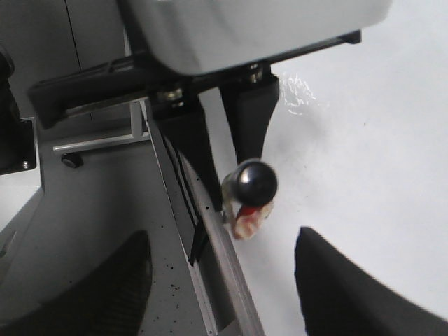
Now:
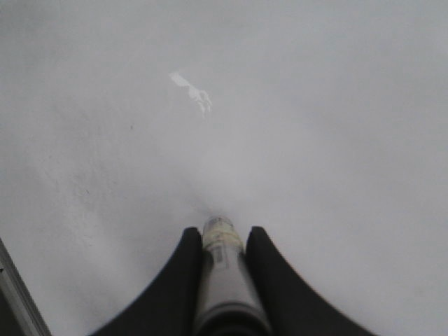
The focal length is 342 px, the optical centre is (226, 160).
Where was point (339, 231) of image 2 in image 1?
out of view
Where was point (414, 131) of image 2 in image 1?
out of view
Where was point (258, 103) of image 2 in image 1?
out of view
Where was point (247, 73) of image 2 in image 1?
out of view
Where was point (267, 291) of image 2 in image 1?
on the gripper
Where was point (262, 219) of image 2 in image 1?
out of view
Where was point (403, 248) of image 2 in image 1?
out of view
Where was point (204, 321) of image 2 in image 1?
on the gripper
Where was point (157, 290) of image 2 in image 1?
on the gripper
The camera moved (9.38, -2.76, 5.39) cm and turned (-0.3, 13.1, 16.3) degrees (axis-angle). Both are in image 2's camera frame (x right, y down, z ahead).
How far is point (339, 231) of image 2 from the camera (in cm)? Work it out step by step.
In image 1: out of view, so can't triangulate
Depth by eye ≈ 18.7 cm
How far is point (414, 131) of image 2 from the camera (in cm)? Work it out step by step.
In image 1: out of view, so can't triangulate
Depth by eye ≈ 17.8 cm
